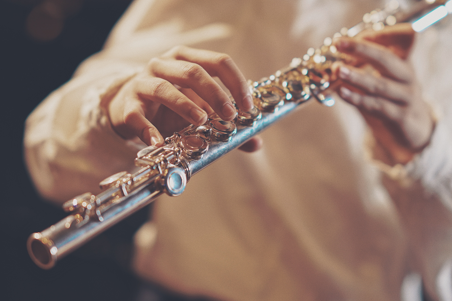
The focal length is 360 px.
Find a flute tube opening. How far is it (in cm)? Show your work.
Pixel: (41, 252)
Endpoints: (29, 237), (53, 266)
Apparent span = sqrt((53 - 29)**2 + (266 - 237)**2) = 38 px
Real span ~ 2.2 cm
Depth = focal length * real span / apparent span = 360 * 2.2 / 38 = 20.8 cm
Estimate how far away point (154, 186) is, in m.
0.26
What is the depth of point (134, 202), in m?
0.25
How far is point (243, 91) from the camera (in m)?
0.29
